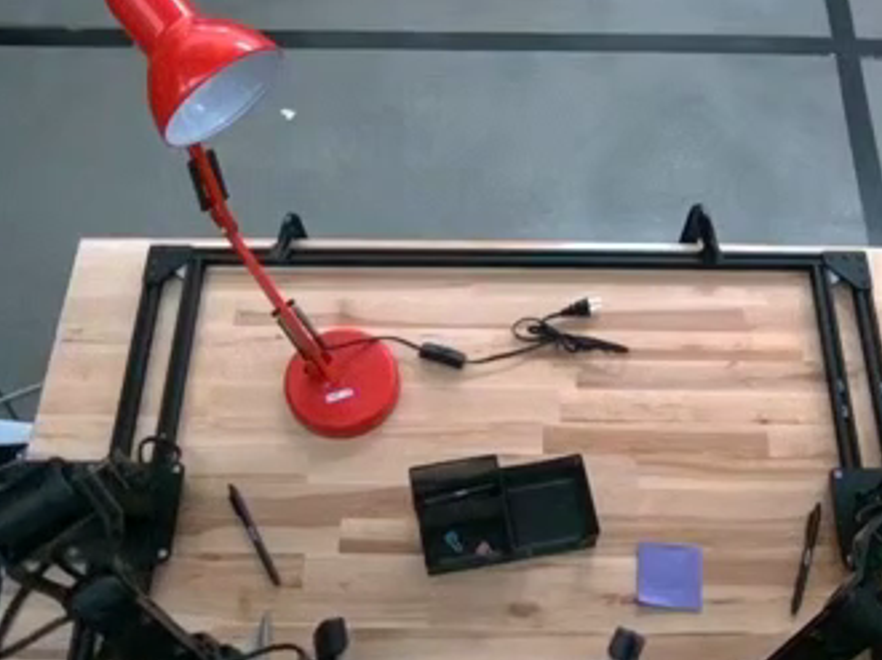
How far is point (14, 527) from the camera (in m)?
0.646
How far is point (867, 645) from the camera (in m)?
0.665
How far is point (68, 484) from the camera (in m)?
0.667
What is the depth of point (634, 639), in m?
0.863
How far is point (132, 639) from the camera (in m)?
0.709
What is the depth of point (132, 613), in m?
0.692
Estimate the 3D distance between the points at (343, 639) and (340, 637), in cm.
0.4
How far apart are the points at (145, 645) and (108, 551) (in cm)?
10.2
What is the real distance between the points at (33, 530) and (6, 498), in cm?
3.2
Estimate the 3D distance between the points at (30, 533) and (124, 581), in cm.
7.8
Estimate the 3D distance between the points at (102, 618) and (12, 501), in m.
0.115
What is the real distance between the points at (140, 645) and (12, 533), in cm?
14.6
